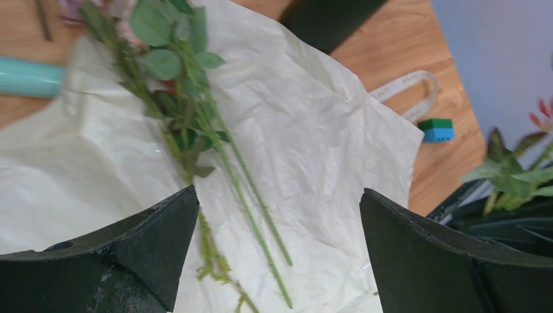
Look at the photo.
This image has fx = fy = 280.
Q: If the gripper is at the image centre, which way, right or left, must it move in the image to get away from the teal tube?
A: right
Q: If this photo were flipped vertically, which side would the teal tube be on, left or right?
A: left
